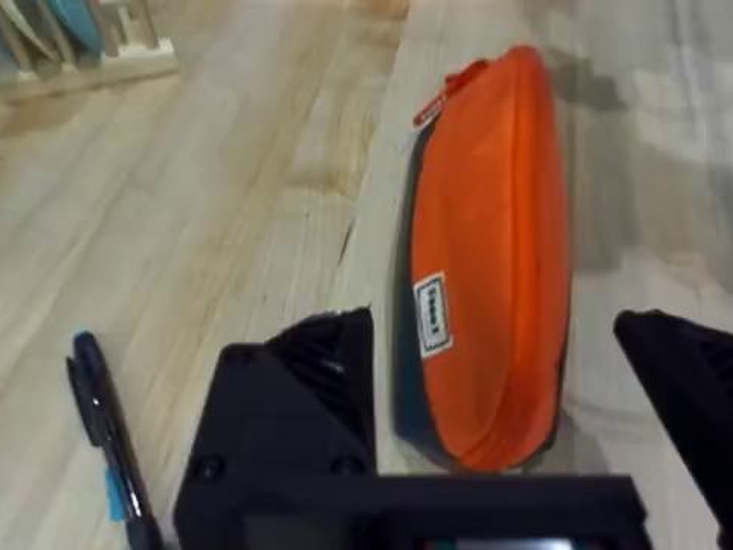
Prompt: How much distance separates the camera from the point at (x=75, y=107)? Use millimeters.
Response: 359mm.

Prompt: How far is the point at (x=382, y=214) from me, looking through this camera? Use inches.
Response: 13in.

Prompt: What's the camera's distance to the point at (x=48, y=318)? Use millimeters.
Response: 282mm.

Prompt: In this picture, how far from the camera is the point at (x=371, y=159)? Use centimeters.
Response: 36cm.

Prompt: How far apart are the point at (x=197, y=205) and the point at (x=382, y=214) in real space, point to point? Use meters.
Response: 0.11m.

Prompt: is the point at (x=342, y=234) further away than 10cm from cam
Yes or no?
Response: Yes.

